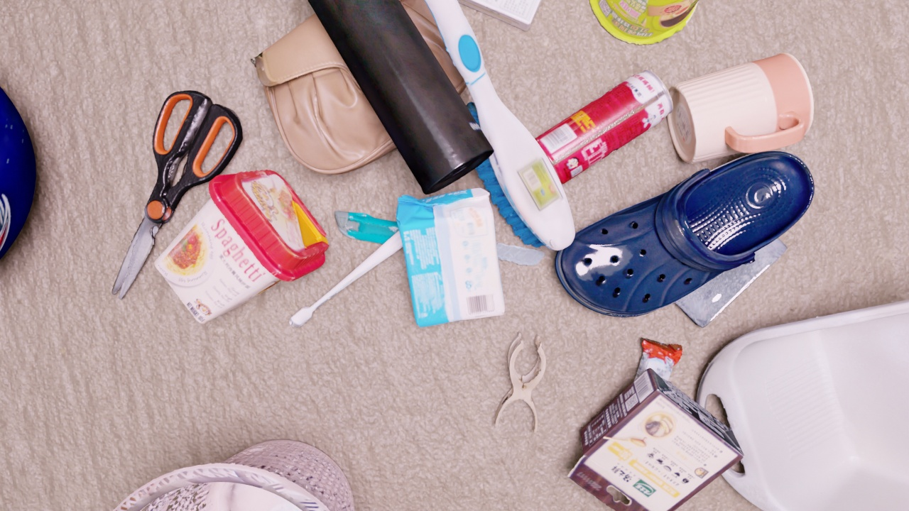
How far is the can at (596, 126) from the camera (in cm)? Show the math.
Endpoints: (550, 159), (665, 85)
Real size ≈ 13.4 cm
Size in the image = √((665 − 550)² + (159 − 85)²) = 137 px
Focal length ≈ 650 px
Distance = focal length × real size ÷ size in the image = 650 × 13.4 ÷ 137 = 63.6 cm
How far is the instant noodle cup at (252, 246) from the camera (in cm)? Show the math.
Endpoints: (173, 291), (298, 197)
Real size ≈ 15.1 cm
Size in the image = √((298 − 173)² + (291 − 197)²) = 156 px
Distance = focal length × real size ÷ size in the image = 650 × 15.1 ÷ 156 = 62.9 cm
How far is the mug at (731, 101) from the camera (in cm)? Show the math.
Endpoints: (668, 129), (811, 89)
Real size ≈ 13.9 cm
Size in the image = √((811 − 668)² + (129 − 89)²) = 148 px
Distance = focal length × real size ÷ size in the image = 650 × 13.9 ÷ 148 = 61.0 cm
